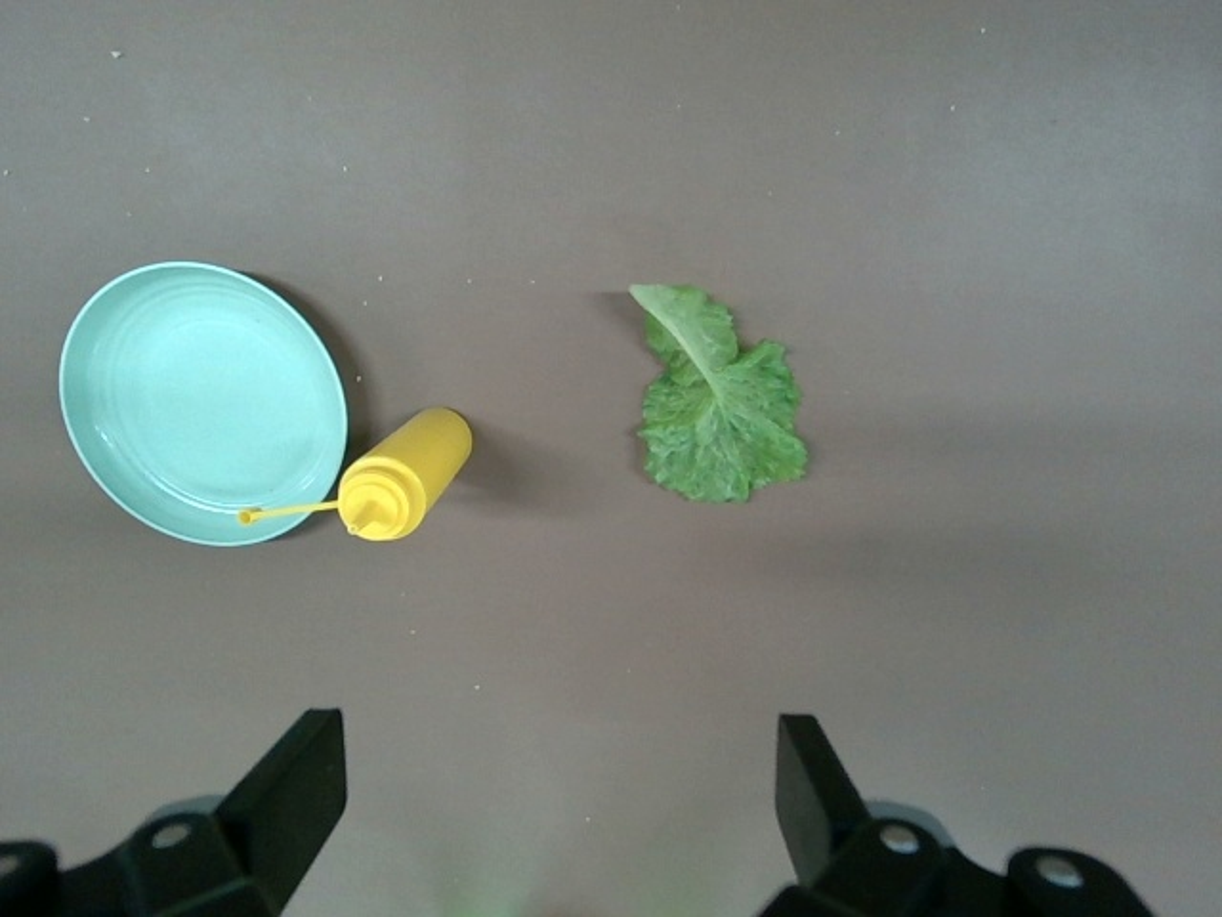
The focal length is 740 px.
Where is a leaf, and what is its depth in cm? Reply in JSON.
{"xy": [718, 438], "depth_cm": 51.2}
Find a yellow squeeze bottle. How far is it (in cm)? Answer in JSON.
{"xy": [392, 486], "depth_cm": 38.7}
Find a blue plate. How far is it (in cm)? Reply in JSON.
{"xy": [201, 392], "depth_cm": 52.2}
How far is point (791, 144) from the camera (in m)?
0.471
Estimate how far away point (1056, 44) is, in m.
0.452
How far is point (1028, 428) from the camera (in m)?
0.517
